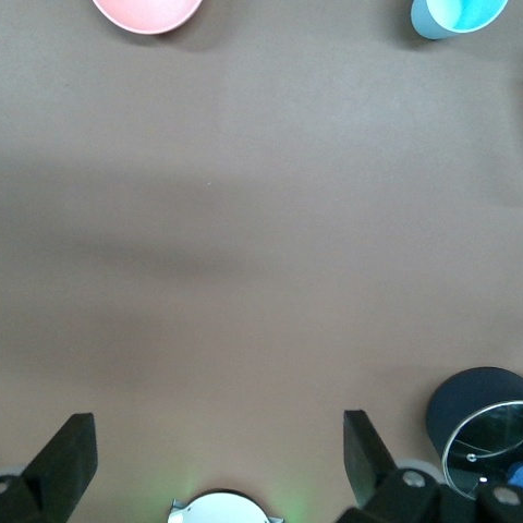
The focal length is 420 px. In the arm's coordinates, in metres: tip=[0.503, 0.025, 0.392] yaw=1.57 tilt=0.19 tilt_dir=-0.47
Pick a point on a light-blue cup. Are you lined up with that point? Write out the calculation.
Light-blue cup: at (436, 19)
Going straight down, the gripper lands at: (264, 220)
Offset right in the image ≈ 0.175 m
Offset up in the image ≈ 0.219 m
Image right, in the arm's axes = (cos(yaw), sin(yaw)) = (cos(1.57), sin(1.57)) = (0.001, 1.000)
Image up, in the arm's axes = (-sin(yaw), cos(yaw)) = (-1.000, 0.001)
Move = offset right × image right + offset up × image up = 0.175 × (0.001, 1.000) + 0.219 × (-1.000, 0.001) = (-0.219, 0.175) m
Goal = tip + move = (0.503, 0.025) + (-0.219, 0.175) = (0.284, 0.200) m
Length of the move = √((-0.219)² + 0.175²) = 0.280 m
Lined up (within 0.02 m)? 0.280 ≥ 0.02, so no
